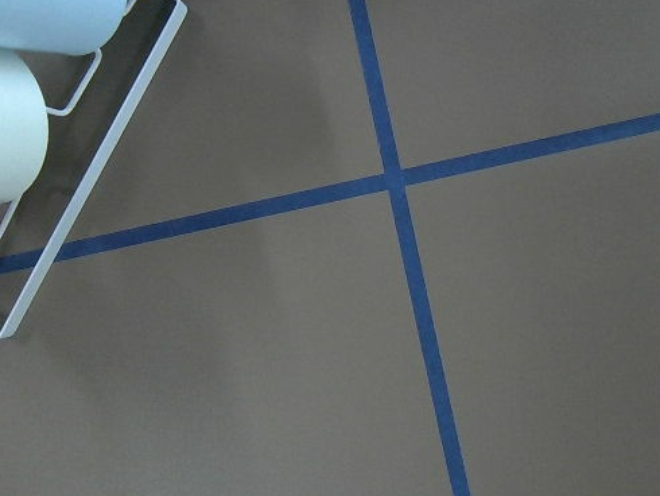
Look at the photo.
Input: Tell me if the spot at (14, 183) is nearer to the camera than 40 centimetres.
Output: Yep
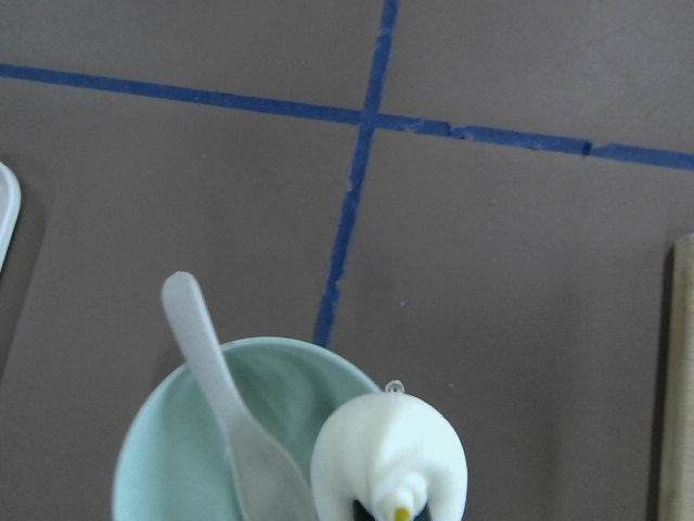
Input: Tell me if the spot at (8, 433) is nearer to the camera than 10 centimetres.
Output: Nope
